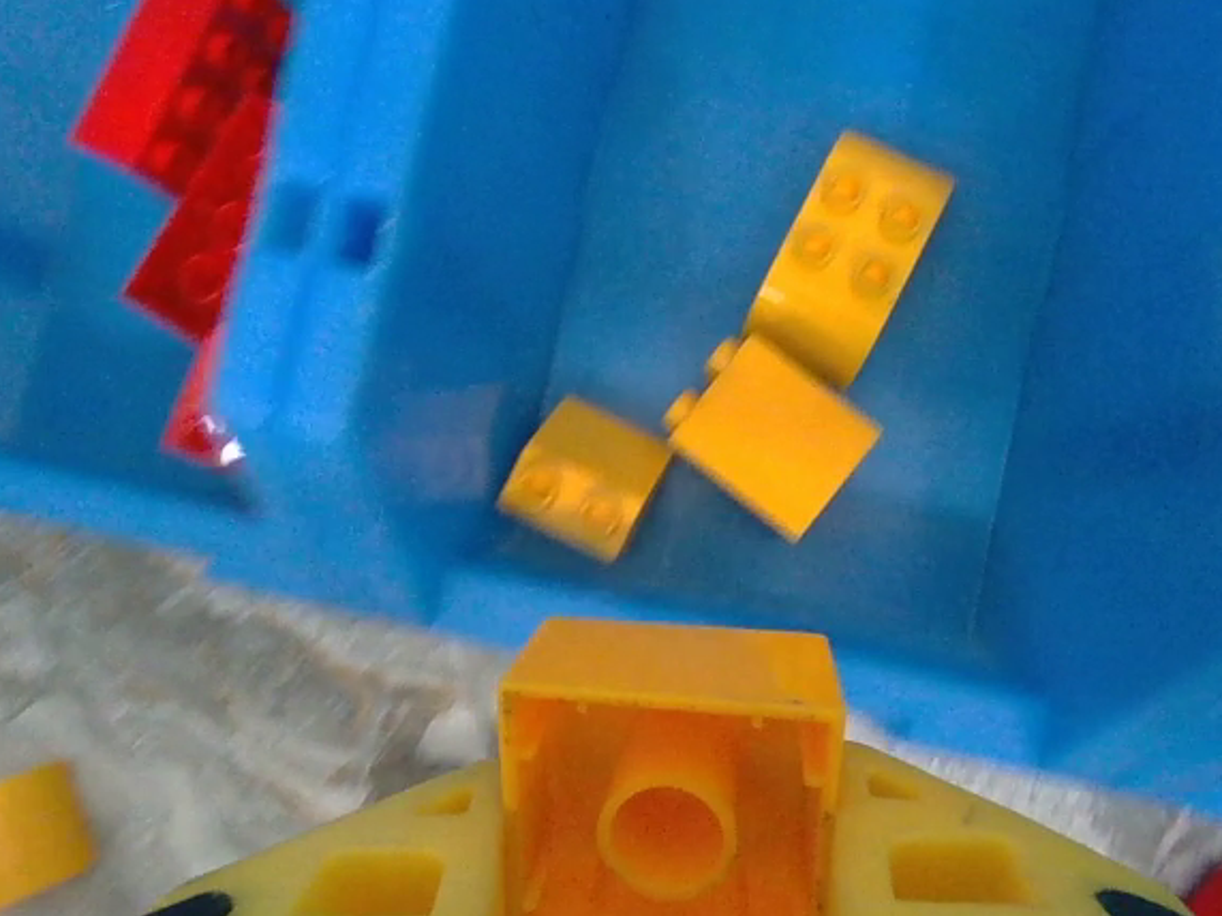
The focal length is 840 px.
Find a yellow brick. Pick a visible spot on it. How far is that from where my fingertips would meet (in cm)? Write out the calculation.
Where the fingertips would meet: at (660, 801), depth: about 9.3 cm
Yellow brick: at (846, 260), depth: about 20.6 cm
Ahead = object depth - fingertip depth = 20.6 - 9.3 = 11.3 cm
Right of the fingertips: about 4.7 cm
Down from the fingertips: about -9.1 cm
Straight-line distance = sqrt(ahead^2 + right^2 + down^2) = sqrt(11.3^2 + 4.7^2 + (-9.1)^2) = 15.3 cm
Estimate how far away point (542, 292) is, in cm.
20.8
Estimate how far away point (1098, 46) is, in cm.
22.4
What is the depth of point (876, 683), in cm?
16.9
